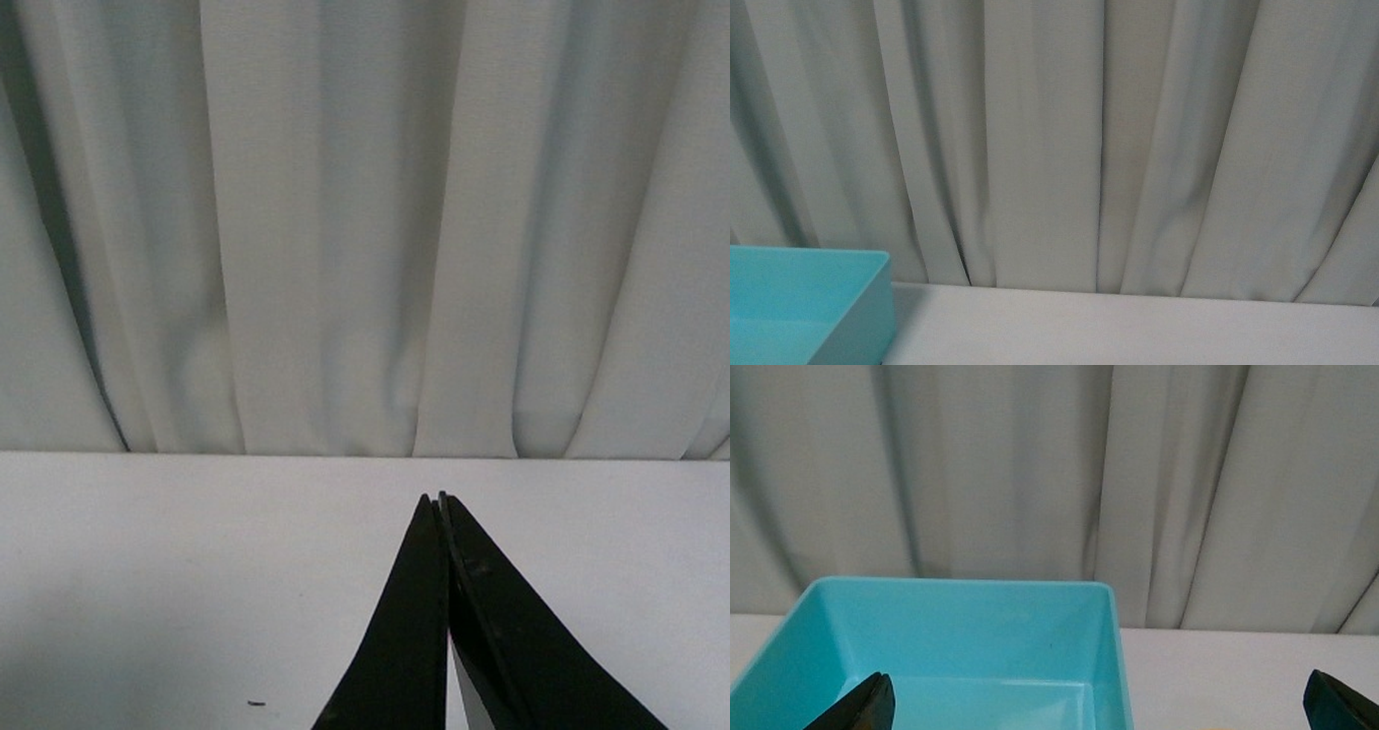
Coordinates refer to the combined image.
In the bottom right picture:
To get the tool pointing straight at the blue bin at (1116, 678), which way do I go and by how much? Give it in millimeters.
37 mm right and 152 mm down
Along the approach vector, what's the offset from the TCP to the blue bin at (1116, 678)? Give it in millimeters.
168 mm
